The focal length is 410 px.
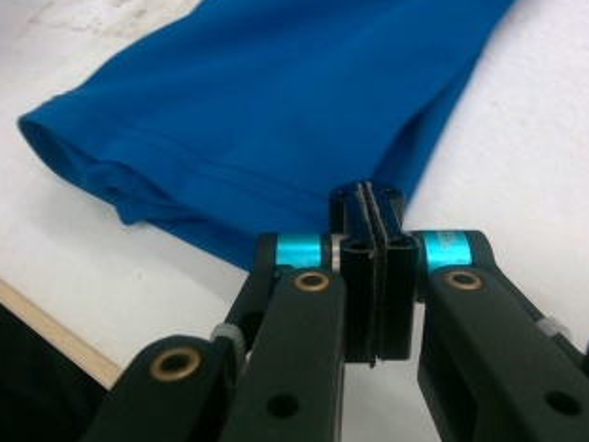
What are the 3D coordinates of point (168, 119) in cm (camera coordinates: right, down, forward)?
(-5.1, -4.1, 16.9)

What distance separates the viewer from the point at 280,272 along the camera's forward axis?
90 millimetres

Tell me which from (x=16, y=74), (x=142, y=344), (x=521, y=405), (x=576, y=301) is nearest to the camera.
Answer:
(x=521, y=405)

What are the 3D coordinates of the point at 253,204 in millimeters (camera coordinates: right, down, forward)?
(-13, -5, 132)

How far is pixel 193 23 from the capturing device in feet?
0.66

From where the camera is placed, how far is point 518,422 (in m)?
0.05

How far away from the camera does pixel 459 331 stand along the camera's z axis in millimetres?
61

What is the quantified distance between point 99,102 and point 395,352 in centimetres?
15.3

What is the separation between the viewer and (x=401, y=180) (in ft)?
0.45

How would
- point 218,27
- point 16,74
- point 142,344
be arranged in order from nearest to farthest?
point 142,344, point 218,27, point 16,74

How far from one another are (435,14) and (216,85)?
99 mm

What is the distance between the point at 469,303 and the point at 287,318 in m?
0.03

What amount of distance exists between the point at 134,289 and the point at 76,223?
51 mm

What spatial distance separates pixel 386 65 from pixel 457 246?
10.3 cm

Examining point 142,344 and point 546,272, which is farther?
point 142,344

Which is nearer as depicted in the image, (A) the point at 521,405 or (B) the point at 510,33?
(A) the point at 521,405

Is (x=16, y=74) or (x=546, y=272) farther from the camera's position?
(x=16, y=74)

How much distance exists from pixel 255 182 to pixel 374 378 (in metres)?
0.07

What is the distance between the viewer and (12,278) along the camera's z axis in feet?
0.59

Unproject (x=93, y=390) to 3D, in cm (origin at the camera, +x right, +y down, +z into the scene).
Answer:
(-17.2, 14.5, 36.1)

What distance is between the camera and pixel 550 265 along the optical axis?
114 millimetres

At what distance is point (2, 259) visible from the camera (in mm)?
186

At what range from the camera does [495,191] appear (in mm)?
132
